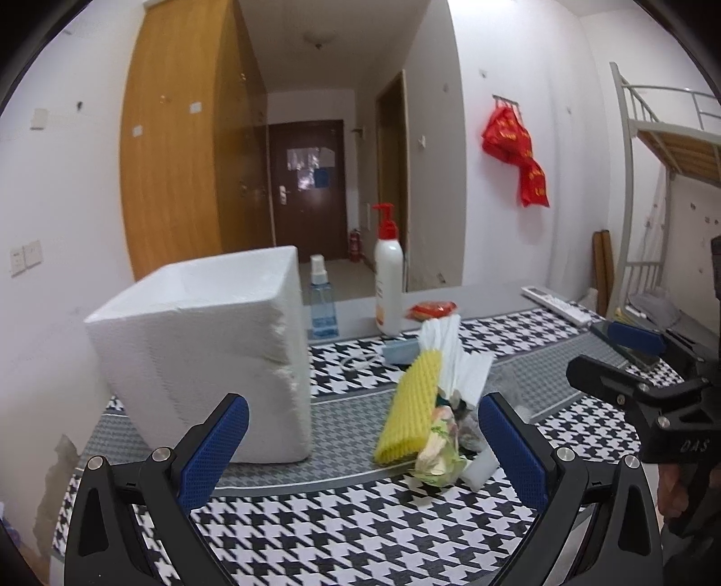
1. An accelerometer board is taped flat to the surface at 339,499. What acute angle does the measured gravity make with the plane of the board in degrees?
90°
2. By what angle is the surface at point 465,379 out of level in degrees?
12°
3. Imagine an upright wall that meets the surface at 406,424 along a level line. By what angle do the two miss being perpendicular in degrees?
35°
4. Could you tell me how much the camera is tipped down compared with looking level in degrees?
21°
